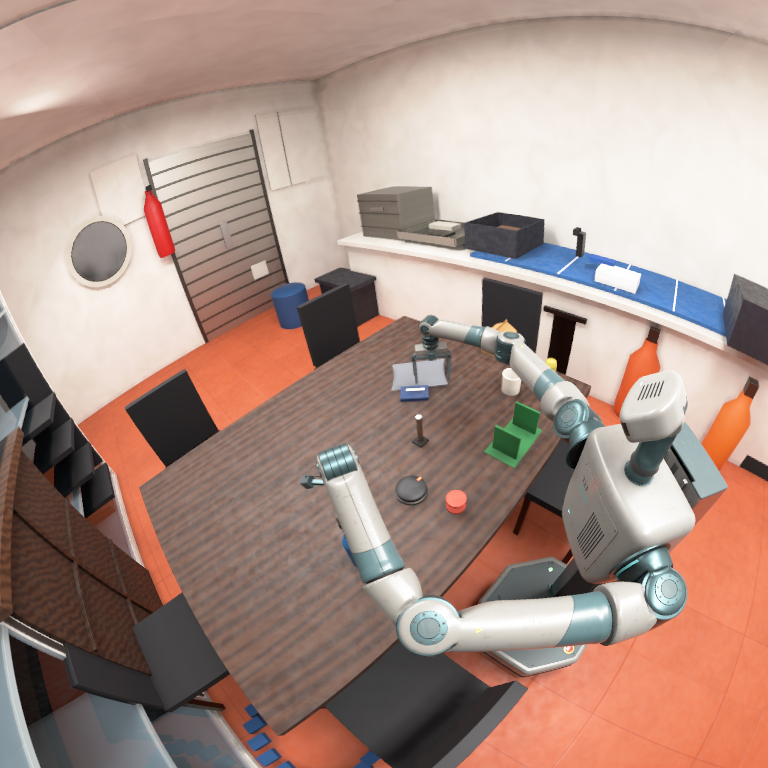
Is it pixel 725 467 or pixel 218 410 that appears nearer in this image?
pixel 725 467

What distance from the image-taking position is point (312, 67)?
2.94m

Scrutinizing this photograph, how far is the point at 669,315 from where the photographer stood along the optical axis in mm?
1747

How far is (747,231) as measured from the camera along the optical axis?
4.730 ft

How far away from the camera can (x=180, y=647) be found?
1005 mm

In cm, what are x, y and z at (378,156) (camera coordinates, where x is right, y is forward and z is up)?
(-6.9, 374.3, 284.9)

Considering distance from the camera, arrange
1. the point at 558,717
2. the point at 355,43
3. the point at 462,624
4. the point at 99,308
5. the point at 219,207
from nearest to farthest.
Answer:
the point at 462,624 < the point at 558,717 < the point at 355,43 < the point at 99,308 < the point at 219,207

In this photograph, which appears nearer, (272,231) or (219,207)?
(219,207)

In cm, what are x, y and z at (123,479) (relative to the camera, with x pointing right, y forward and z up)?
(-231.0, 242.2, -84.7)

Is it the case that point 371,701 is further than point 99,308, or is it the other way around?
point 99,308

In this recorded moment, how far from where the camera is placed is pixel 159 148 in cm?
273.8

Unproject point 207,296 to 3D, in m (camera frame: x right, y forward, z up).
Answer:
(-2.244, 3.966, 1.113)

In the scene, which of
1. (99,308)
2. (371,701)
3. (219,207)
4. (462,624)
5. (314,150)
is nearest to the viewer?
(462,624)

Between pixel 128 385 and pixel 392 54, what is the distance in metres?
5.04

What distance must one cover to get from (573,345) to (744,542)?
6.607ft

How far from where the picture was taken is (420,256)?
119.49 inches

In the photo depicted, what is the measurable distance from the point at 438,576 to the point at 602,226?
9.969 feet

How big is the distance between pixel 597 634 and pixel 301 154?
5287 mm

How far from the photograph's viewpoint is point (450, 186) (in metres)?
3.35

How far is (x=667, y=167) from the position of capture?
1717 mm

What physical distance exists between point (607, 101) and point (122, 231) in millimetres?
4840

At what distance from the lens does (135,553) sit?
1.79m

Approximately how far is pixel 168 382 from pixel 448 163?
3361 millimetres
